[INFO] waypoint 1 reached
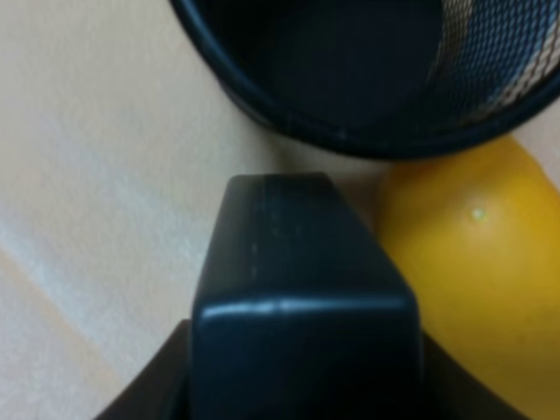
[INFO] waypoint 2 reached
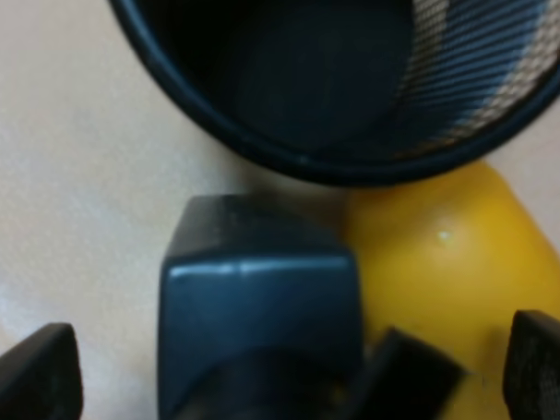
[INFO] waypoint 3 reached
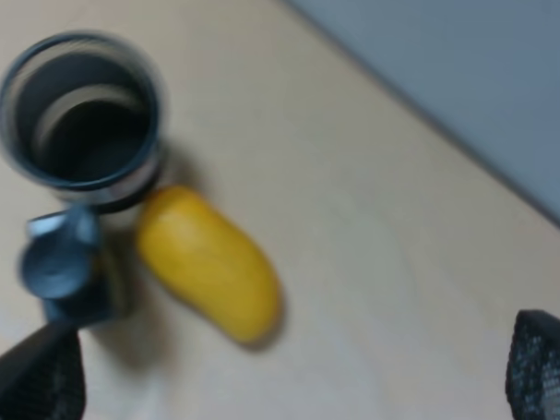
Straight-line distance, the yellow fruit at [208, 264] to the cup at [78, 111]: 133 millimetres.
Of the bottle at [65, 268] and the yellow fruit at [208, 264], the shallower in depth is the bottle.
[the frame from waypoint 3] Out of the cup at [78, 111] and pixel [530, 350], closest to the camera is pixel [530, 350].
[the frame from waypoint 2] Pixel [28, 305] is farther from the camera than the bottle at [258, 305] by 91 millimetres.
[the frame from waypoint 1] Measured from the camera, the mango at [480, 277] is 143 millimetres away.
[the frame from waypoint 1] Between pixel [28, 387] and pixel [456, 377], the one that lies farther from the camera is pixel [28, 387].
